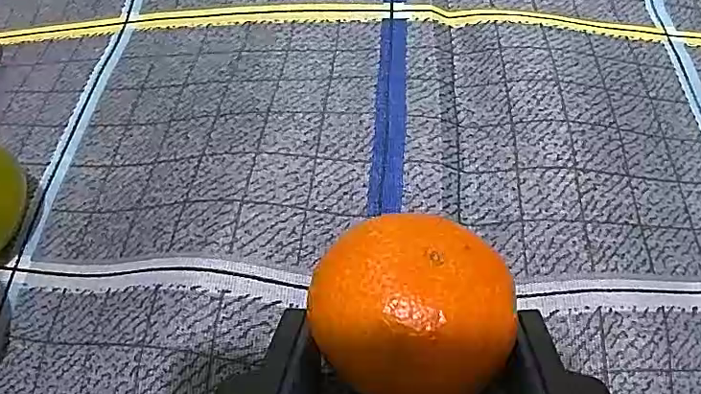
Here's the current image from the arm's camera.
Between the checked tablecloth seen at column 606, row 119 and the mandarin, the one closer to the camera is the mandarin.
Width-wise, the mandarin comes in at 3.9 cm.
The actual distance between the checked tablecloth and the mandarin seen at column 414, row 312 is close to 10.1 cm.
